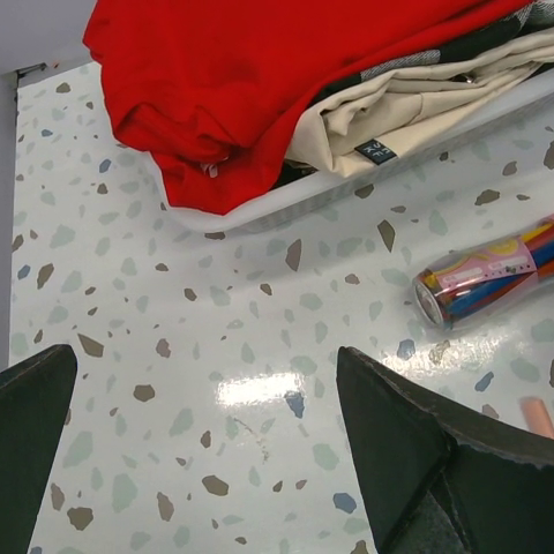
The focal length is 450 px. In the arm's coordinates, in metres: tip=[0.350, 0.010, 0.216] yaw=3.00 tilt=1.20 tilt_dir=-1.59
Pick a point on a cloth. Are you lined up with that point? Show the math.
Cloth: pixel (210, 87)
Spot straight below the gripper: (295, 402)
Offset right in the image ≈ -0.029 m
Offset up in the image ≈ 0.195 m
Image right, in the arm's axes = (cos(yaw), sin(yaw)) = (cos(3.00), sin(3.00)) = (-0.990, 0.141)
Image up, in the arm's axes = (-sin(yaw), cos(yaw)) = (-0.141, -0.990)
Move = offset right × image right + offset up × image up = -0.029 × (-0.990, 0.141) + 0.195 × (-0.141, -0.990) = (0.001, -0.197) m
Goal = tip + move = (0.350, 0.010) + (0.001, -0.197) = (0.351, -0.187) m
Length of the move = √(0.001² + (-0.197)²) = 0.197 m
Lined up (within 0.02 m)? 0.197 ≥ 0.02, so no
